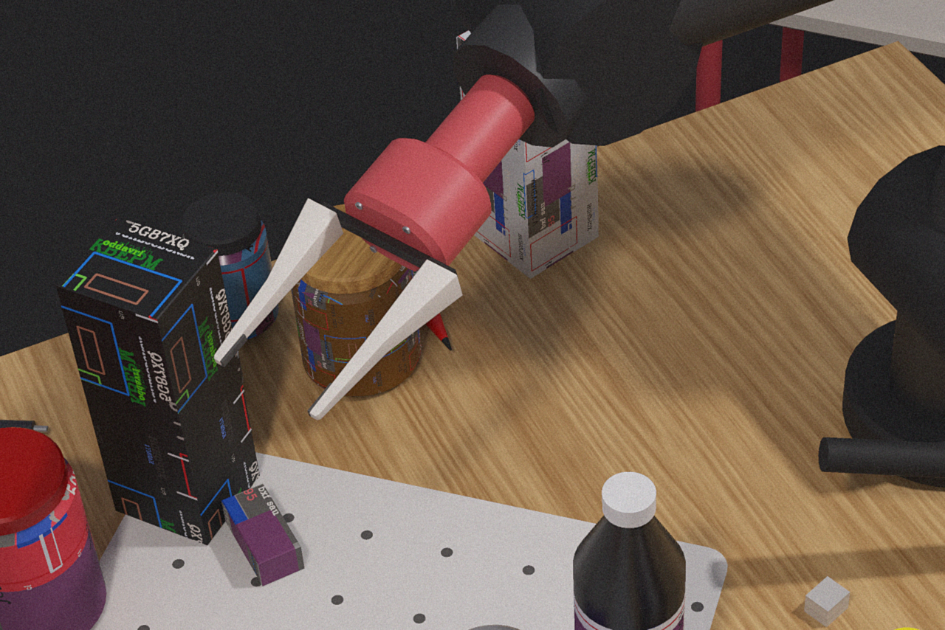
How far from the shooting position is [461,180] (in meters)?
1.19

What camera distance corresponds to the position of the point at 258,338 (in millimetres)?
1576

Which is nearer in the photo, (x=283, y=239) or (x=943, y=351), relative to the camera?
(x=943, y=351)

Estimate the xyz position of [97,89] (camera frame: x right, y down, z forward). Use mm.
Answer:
(-528, -318, 2975)

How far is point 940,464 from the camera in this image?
1.31 m

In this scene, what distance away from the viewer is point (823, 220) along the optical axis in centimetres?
163.5

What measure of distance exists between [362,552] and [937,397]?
0.40 meters

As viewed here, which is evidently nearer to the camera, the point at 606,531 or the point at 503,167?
the point at 606,531

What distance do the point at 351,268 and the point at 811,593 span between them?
0.38 meters

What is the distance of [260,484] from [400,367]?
14.3 cm

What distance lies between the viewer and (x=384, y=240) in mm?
1199

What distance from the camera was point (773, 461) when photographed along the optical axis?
1.46m

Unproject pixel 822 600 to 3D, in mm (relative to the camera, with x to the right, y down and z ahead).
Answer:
(224, 183, 1354)

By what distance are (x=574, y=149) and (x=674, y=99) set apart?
0.29 metres

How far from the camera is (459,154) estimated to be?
3.964ft

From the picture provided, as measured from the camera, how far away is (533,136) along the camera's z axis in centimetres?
126.9

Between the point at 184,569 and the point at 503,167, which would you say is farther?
the point at 503,167

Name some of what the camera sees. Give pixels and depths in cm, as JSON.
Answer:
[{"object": "block", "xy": [827, 601], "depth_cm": 135.3}, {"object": "box", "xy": [160, 377], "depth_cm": 132.3}]
